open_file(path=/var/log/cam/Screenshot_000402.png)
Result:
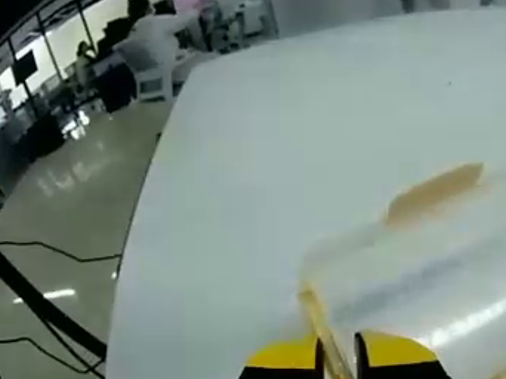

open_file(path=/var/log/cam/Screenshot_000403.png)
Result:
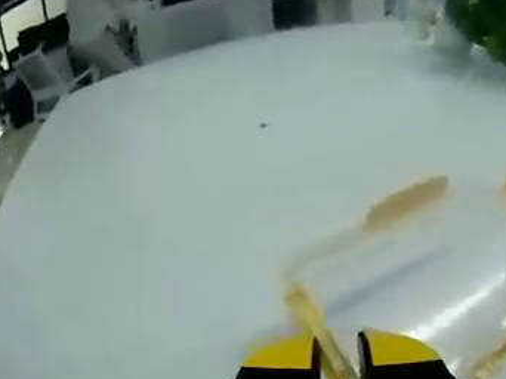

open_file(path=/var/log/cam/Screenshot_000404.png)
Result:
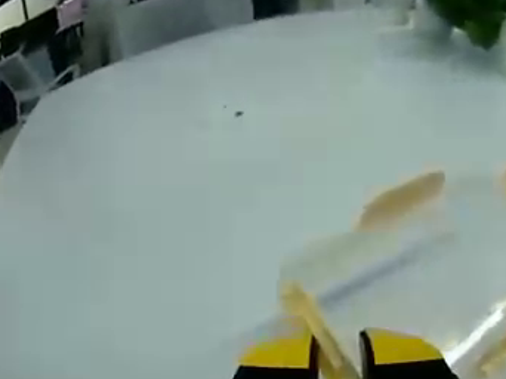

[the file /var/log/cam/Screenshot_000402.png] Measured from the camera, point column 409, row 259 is 8 in away.
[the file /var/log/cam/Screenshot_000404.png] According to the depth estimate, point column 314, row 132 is 15 in from the camera.
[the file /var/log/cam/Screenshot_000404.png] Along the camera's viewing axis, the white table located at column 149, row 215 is 12 in out.
